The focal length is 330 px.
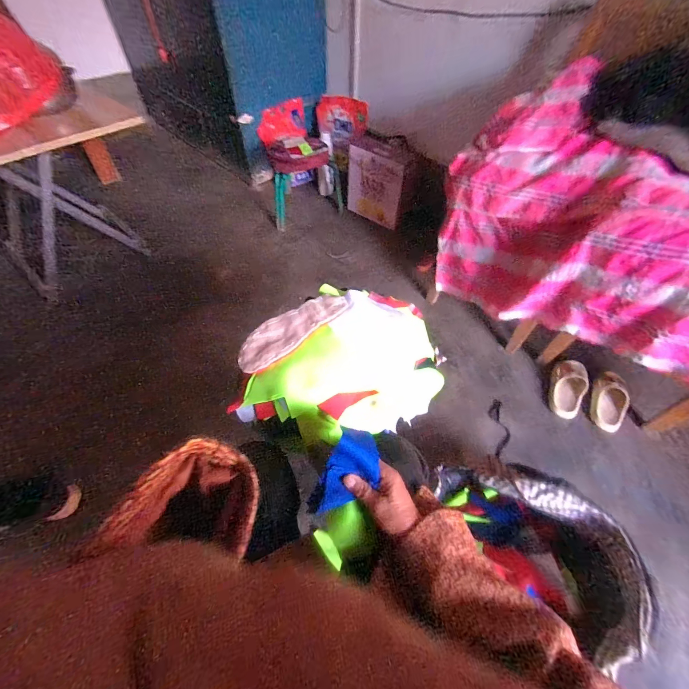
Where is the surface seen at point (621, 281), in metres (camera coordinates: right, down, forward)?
(0.606, -0.138, 0.722)

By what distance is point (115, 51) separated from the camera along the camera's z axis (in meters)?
1.963

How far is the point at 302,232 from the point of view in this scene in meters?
1.624

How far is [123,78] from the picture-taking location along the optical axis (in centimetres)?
188.8

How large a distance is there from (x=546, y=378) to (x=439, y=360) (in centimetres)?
36.0

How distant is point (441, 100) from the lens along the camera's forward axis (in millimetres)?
1464

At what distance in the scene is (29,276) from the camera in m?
1.178

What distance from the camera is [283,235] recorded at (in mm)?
1601

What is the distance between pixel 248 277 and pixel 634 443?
155.1 cm

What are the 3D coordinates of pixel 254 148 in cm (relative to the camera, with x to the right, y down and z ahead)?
(-45.1, -98.4, 165.6)

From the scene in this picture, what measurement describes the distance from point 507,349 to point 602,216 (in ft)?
1.754

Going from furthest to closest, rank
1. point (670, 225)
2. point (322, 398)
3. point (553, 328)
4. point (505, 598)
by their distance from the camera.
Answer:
point (553, 328)
point (670, 225)
point (322, 398)
point (505, 598)

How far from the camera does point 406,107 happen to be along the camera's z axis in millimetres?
1569

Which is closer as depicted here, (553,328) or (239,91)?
(553,328)

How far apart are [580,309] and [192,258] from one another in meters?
1.484

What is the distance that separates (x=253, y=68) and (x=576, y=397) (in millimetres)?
1850

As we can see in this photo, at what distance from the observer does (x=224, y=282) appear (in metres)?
1.536

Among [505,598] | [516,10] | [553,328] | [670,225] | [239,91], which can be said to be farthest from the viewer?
[239,91]

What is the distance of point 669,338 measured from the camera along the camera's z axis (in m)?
0.704

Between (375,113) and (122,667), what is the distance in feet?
6.577

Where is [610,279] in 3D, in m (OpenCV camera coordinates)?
(0.594, -0.145, 0.738)

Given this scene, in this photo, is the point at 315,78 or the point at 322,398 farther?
the point at 315,78
